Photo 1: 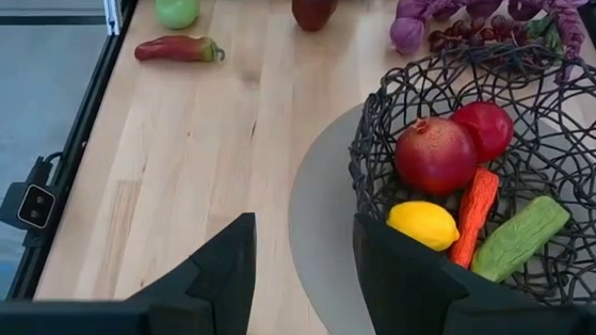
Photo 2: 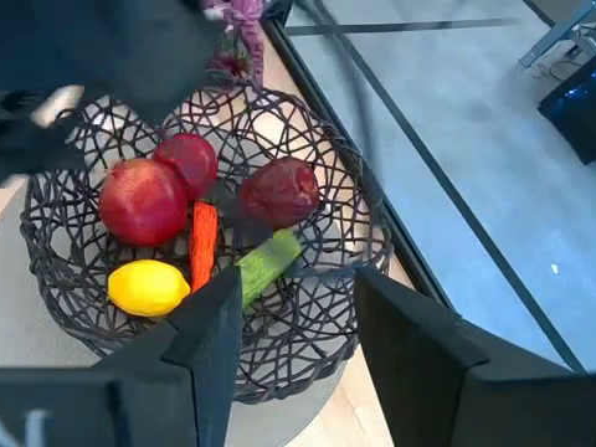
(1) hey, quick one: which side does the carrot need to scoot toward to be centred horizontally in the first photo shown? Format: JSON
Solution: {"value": "left"}
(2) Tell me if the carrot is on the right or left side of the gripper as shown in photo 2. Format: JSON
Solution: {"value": "left"}
